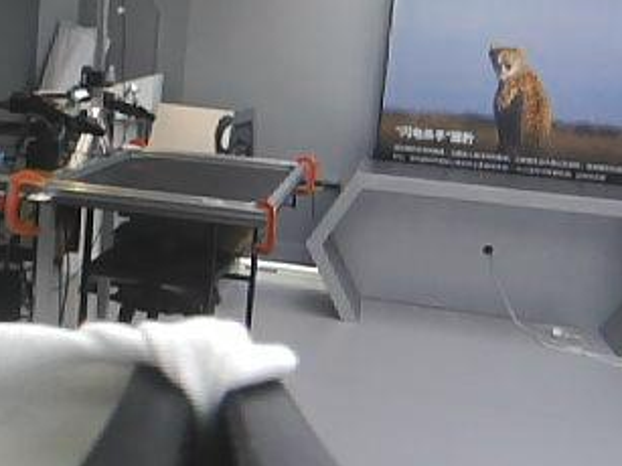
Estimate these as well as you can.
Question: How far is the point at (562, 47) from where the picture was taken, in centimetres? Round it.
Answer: 357cm.

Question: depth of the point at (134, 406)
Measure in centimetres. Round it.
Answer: 10cm.

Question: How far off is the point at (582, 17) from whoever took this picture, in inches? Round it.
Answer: 139in.

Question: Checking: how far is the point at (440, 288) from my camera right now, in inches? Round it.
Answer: 136in.

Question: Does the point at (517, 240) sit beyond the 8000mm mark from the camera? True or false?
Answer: False.

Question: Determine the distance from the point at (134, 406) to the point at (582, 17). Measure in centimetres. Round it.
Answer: 364cm.

